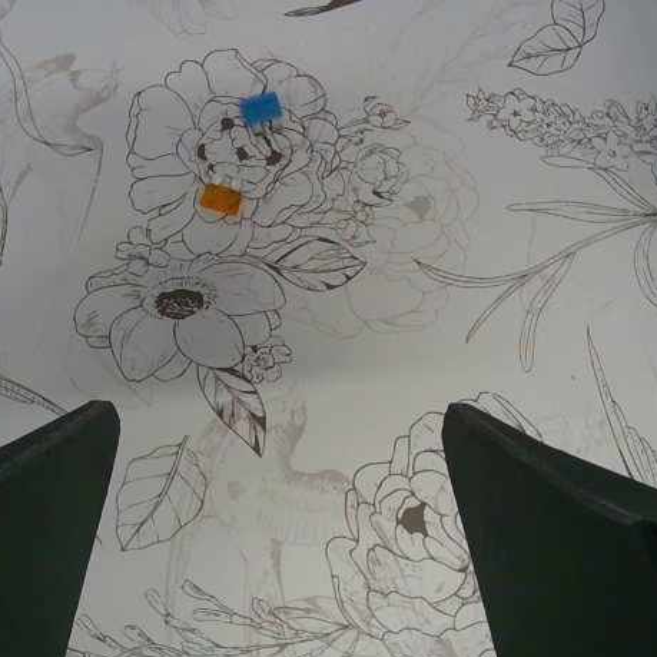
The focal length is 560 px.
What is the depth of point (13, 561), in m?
0.095
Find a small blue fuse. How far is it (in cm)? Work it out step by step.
Location: (261, 110)
Edges: (243, 118), (280, 106)
Size in pixels = √((280 − 243)² + (118 − 106)²) = 39 px
Real size ≈ 1.9 cm
Distance = focal length × real size ÷ size in pixels = 560 × 1.9 ÷ 39 = 27.3 cm
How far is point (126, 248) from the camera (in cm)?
27.1
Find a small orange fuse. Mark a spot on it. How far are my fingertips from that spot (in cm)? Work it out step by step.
Where the fingertips would meet: at (262, 413), depth ≈ 15.0 cm
Small orange fuse: at (219, 199), depth ≈ 27.5 cm
Forward = object depth − fingertip depth = 27.5 − 15.0 = 12.5 cm
Right of the fingertips ≈ -2.6 cm
Down from the fingertips ≈ -8.9 cm
Distance = √(forward² + right² + down²) = √(12.5² + (-2.6)² + (-8.9)²) = 15.6 cm
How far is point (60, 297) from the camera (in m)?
0.268
